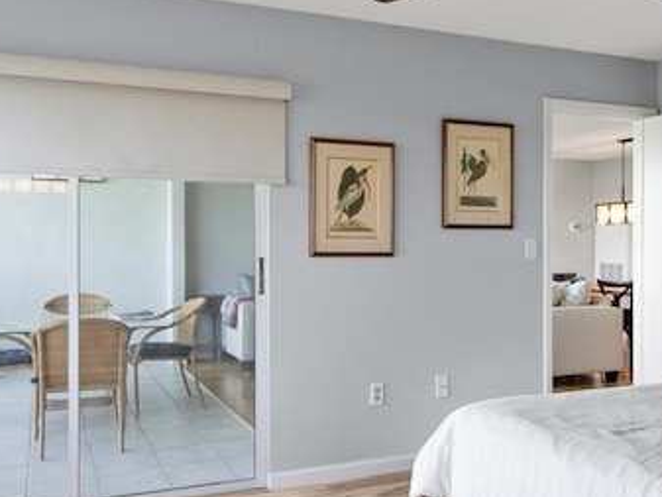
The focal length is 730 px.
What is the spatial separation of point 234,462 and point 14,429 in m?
1.03

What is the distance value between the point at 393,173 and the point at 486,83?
0.81 meters

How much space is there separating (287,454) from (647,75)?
324 cm

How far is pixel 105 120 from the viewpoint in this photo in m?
3.29

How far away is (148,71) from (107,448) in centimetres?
175

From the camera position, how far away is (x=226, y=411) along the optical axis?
3665 millimetres

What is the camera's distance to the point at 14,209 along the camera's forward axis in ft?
10.6

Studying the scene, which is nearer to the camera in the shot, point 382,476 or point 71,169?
point 71,169

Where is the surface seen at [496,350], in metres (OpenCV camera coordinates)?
(0.95, 0.58, 4.19)

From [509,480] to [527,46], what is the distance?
2.86 metres

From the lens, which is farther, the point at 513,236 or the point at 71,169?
the point at 513,236

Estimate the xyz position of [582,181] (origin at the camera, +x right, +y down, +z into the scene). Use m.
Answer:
(3.73, -0.99, 10.65)

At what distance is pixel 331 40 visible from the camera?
147 inches

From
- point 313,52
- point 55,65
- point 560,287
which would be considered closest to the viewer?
point 55,65

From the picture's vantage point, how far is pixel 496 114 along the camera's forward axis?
416 centimetres

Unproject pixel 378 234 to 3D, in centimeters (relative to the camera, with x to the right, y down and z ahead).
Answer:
(25, -8, 387)

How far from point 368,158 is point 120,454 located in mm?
1894

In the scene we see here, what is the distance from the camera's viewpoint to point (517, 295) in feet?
13.9

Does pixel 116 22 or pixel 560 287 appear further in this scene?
pixel 560 287

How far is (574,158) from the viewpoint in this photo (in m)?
10.4

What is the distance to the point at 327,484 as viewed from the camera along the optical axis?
3754mm

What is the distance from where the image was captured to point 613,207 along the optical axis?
867cm

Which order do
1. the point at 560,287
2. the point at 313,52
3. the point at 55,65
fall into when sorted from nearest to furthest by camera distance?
the point at 55,65 → the point at 313,52 → the point at 560,287
